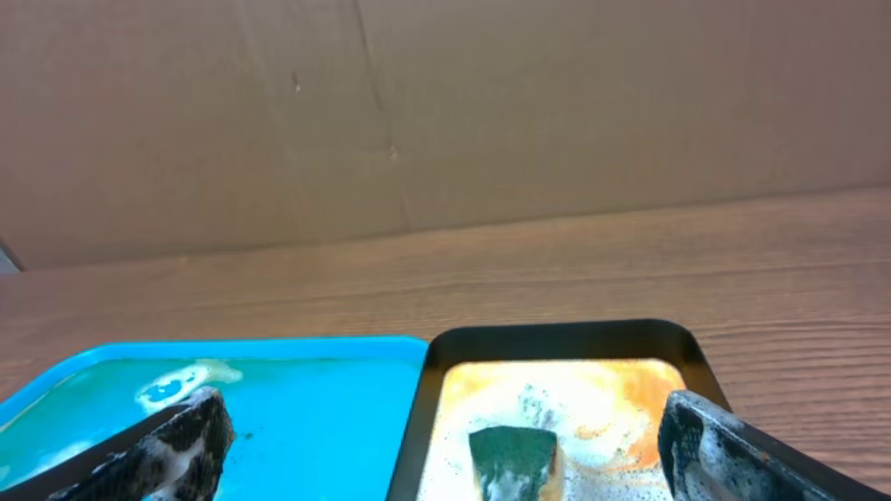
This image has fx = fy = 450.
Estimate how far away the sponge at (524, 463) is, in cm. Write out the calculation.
Physical span ≈ 4.5 cm
Opposite edges: (474, 463), (553, 463)
Apparent span = 553 - 474 = 79 px
Depth = focal length * physical span / apparent span = 450 * 4.5 / 79 = 25.6 cm
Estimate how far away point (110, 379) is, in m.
0.44
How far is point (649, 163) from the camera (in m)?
0.56
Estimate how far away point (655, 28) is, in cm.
48.9
